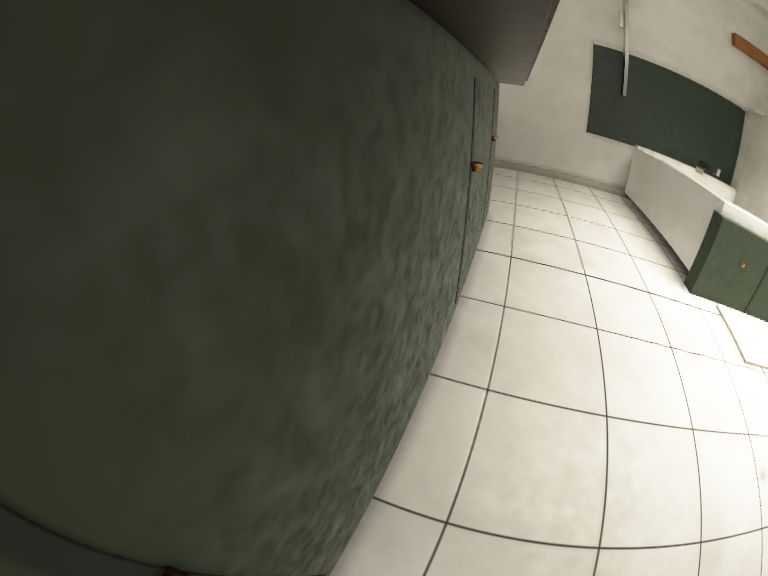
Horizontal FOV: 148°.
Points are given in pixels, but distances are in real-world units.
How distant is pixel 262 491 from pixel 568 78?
3.57m

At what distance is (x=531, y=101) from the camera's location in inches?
94.84

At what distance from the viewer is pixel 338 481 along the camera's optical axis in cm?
34.5

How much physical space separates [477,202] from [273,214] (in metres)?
1.10

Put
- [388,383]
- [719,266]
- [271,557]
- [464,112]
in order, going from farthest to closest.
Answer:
[719,266] → [464,112] → [388,383] → [271,557]

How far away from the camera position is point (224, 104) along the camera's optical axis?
10.1 centimetres

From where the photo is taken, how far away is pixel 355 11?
152mm

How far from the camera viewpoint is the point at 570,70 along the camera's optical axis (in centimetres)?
201.3

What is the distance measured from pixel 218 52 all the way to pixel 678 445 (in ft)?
4.22

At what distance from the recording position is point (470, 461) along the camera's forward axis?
657mm

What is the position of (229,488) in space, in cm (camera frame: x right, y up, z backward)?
(-10.4, -13.6, -15.0)

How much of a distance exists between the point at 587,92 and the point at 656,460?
10.532 ft

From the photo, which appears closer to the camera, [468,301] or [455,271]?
[455,271]

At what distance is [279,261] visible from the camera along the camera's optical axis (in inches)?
6.57

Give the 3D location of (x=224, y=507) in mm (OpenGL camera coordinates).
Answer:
(-110, -152, -145)

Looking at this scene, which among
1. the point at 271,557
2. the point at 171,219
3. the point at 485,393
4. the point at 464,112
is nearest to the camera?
the point at 171,219

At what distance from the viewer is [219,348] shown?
0.14 metres

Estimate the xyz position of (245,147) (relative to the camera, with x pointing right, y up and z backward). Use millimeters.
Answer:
(-66, 67, -121)

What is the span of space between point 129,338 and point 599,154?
3.63m

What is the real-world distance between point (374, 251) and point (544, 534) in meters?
0.76

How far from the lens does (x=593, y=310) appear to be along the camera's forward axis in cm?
108.1

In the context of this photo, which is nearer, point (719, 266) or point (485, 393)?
point (485, 393)
